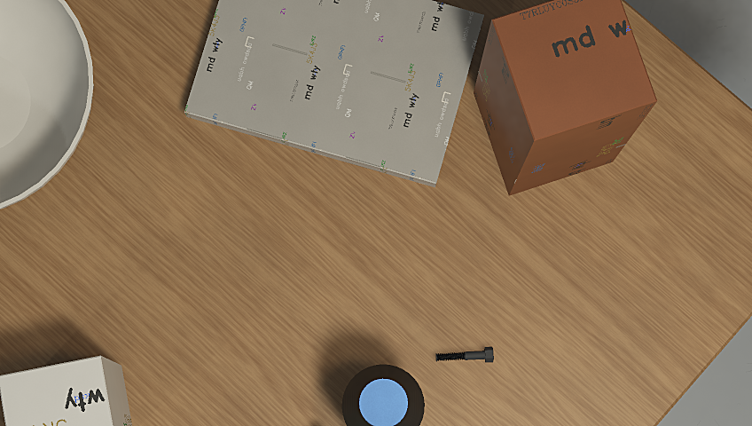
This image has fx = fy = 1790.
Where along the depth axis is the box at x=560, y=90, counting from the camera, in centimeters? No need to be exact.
Roughly 105 cm
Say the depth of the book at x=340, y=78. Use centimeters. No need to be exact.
Roughly 124 cm
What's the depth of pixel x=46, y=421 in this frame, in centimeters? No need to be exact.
Roughly 113 cm
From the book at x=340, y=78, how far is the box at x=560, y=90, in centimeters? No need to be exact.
Roughly 23 cm
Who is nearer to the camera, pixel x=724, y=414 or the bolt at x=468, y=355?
The bolt at x=468, y=355
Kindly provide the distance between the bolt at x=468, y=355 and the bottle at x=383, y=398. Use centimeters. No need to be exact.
Roughly 13 cm
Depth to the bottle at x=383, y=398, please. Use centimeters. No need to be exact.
Roughly 110 cm
